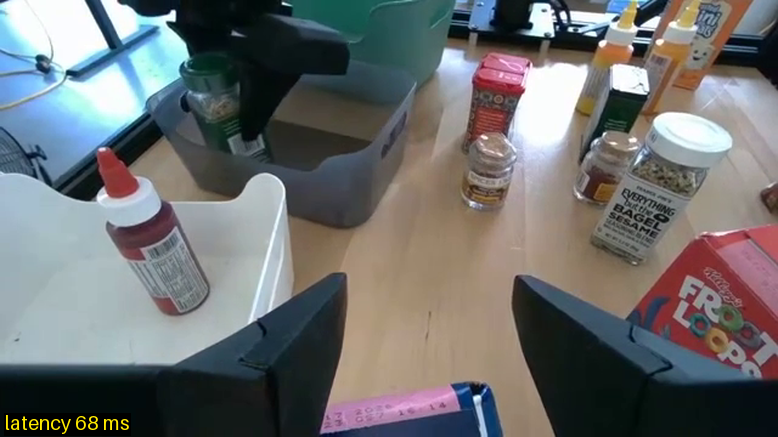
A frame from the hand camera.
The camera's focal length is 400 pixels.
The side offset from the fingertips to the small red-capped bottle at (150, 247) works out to 14.8 cm to the left.
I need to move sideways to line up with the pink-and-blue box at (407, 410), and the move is 0.6 cm to the left.
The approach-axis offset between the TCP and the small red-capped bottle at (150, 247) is 10.6 cm.
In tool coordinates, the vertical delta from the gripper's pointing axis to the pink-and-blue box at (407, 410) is 3.2 cm down.
